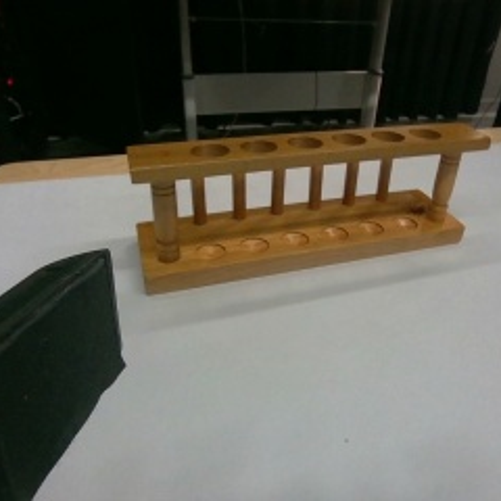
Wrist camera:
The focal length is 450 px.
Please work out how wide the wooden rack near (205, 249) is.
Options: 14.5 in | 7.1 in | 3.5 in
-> 3.5 in
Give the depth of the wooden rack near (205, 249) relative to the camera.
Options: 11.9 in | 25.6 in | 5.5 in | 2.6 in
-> 11.9 in
